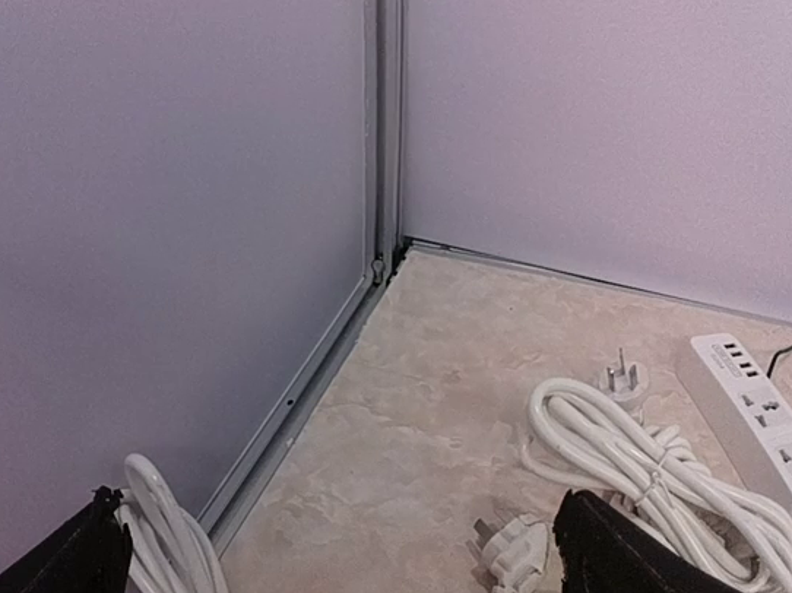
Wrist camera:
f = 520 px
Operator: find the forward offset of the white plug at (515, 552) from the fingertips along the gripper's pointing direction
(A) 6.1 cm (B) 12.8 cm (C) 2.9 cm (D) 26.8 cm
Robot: A
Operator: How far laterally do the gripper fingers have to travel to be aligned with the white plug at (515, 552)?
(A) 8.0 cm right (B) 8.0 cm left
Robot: A
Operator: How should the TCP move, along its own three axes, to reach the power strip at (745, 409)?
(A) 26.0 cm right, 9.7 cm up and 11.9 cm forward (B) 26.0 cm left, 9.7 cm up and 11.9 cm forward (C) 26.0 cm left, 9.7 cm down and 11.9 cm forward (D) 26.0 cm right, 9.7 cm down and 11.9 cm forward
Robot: D
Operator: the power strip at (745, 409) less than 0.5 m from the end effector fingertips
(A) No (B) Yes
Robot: B
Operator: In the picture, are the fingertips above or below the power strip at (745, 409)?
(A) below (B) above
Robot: A
